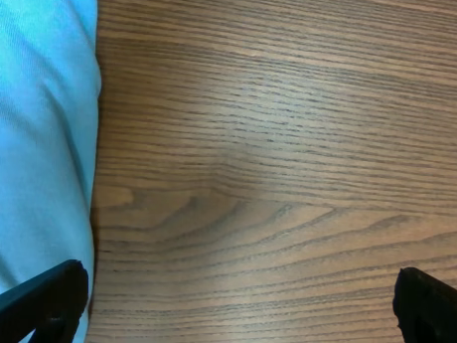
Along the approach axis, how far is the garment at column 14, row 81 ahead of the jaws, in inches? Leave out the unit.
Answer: 3.9
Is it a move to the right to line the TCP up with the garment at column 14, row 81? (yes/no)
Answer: No
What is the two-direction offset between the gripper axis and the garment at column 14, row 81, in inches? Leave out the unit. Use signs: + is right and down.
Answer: [-4.7, -1.5]
